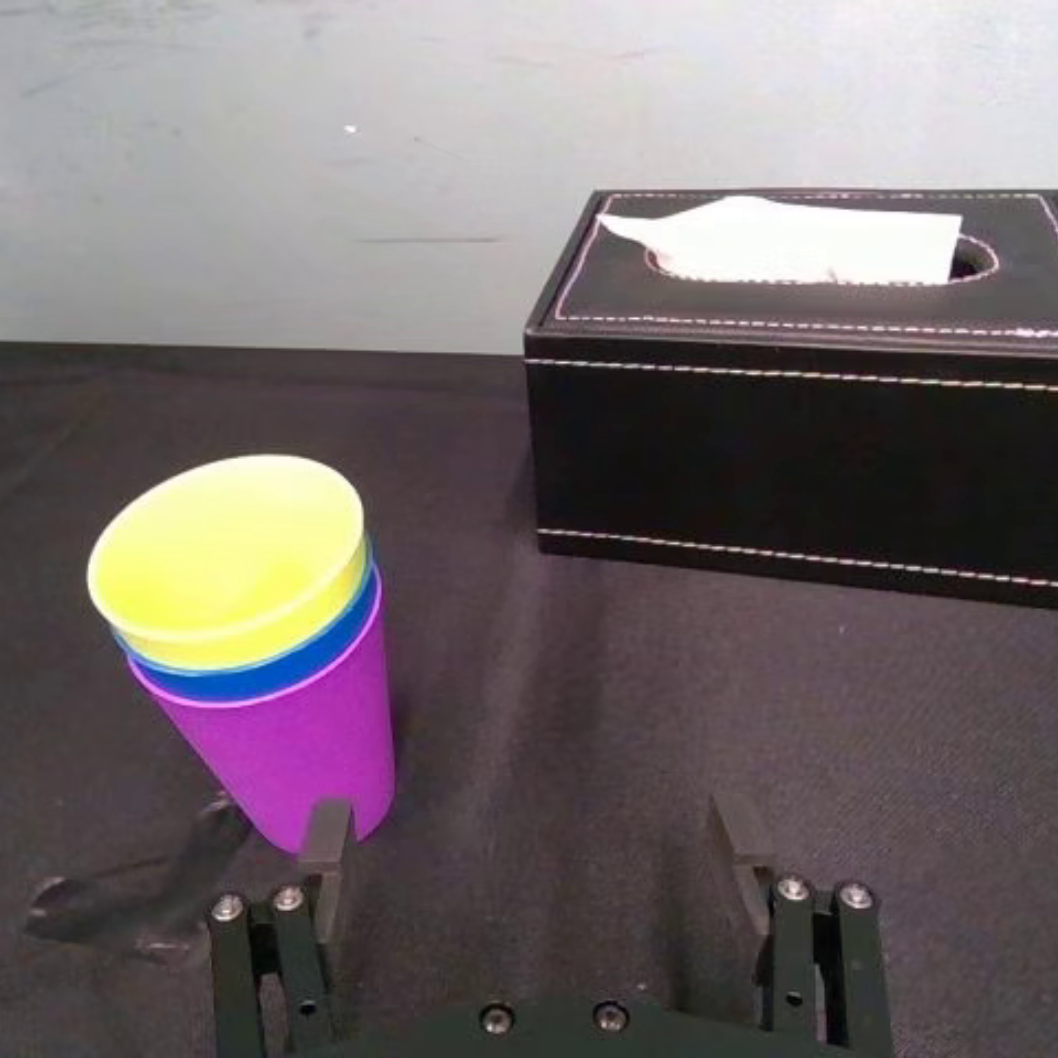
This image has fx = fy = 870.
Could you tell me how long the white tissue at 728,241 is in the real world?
108 millimetres.
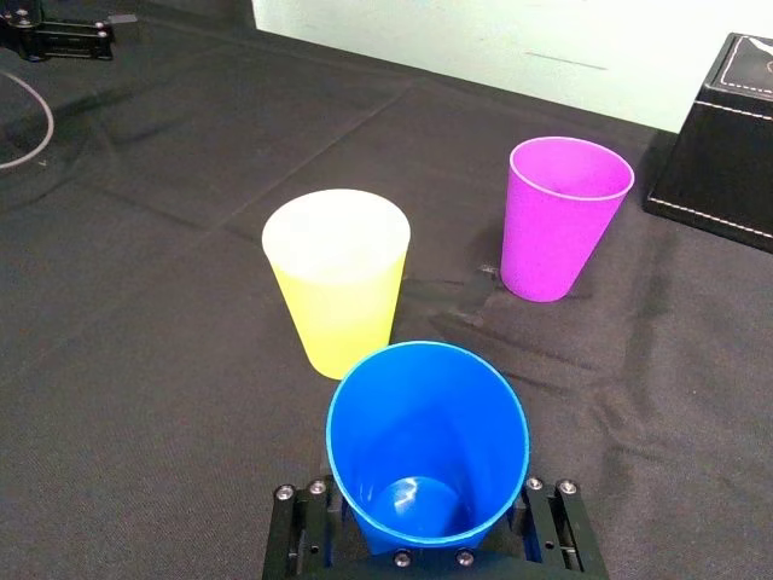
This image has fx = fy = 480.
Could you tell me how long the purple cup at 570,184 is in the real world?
93 millimetres.
